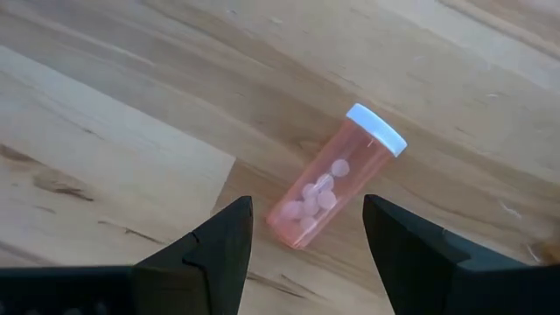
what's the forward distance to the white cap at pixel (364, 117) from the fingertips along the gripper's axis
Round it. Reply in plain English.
The along-axis distance from the fingertips to the white cap at pixel (364, 117) works out to 1 inch.
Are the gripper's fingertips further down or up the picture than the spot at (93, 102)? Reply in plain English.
In the picture, the gripper's fingertips appear further down.
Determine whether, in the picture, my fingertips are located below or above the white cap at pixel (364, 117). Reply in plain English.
In the picture, the fingertips are below the white cap at pixel (364, 117).
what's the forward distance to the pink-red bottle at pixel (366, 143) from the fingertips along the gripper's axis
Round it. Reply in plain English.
The along-axis distance from the fingertips to the pink-red bottle at pixel (366, 143) works out to 1 inch.
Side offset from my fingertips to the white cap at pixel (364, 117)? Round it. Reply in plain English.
The arm's lateral step to align the jaws with the white cap at pixel (364, 117) is 1 inch right.
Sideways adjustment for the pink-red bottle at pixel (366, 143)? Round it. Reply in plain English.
The side-to-side move that centers the gripper on the pink-red bottle at pixel (366, 143) is 1 inch right.
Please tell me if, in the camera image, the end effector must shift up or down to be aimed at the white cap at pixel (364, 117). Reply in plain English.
For the fingers to point right at the white cap at pixel (364, 117), the wrist-cam view says move up.
